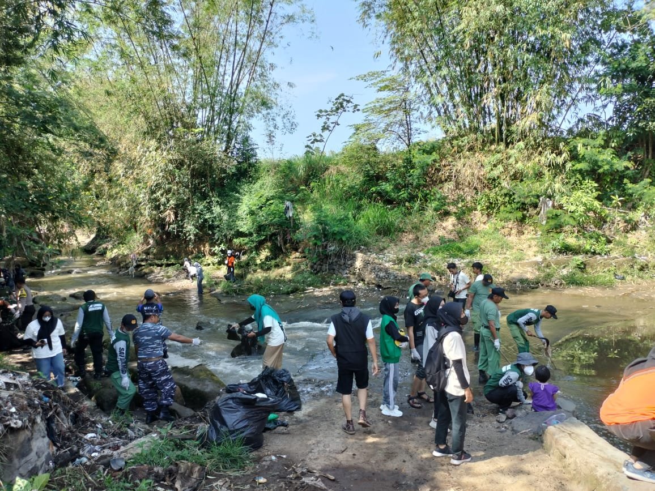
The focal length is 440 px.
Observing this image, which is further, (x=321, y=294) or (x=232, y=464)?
(x=321, y=294)

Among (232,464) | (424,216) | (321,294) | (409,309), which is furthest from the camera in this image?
(424,216)

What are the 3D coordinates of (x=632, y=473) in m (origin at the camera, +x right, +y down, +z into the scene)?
(2.14, 1.60, 3.11)

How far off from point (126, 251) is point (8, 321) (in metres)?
11.8

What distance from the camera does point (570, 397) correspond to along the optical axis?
6066mm

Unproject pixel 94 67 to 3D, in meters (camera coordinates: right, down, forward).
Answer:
(-8.85, -6.75, 16.81)

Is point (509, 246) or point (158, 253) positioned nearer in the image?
point (509, 246)

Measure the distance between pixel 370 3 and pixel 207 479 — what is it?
1806 cm

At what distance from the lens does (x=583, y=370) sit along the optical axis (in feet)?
23.1

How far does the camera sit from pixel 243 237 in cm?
1834

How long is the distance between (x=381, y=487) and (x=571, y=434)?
75.0 inches

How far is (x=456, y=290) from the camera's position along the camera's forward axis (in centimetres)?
803

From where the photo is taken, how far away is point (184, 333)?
426 inches

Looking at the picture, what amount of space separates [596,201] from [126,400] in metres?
14.8

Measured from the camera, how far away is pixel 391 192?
18.2 meters

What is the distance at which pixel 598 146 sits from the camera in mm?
14914

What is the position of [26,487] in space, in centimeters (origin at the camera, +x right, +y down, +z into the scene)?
(-219, 176, 322)

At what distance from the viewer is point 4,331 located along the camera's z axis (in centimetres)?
819

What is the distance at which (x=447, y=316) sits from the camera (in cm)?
429

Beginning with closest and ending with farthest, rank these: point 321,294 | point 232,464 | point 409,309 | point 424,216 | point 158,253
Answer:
point 232,464 → point 409,309 → point 321,294 → point 424,216 → point 158,253

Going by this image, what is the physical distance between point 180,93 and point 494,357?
16863 millimetres

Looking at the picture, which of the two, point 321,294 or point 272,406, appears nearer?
point 272,406

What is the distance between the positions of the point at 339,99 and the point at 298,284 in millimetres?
8944
